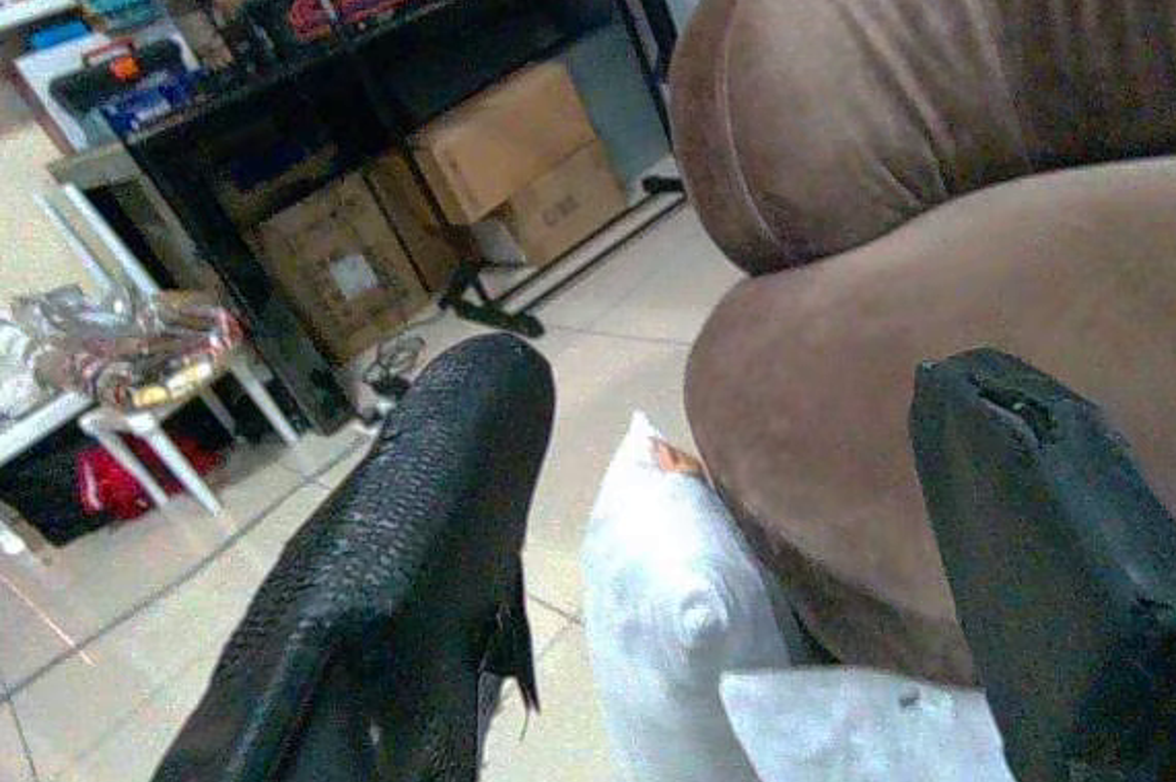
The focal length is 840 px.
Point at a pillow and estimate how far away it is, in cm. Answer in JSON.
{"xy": [684, 610], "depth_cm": 50.6}
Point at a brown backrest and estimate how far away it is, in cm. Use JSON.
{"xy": [995, 3], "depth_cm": 76.0}
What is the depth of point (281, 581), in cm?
6.8
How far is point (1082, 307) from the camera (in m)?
0.540
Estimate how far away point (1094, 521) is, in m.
0.065
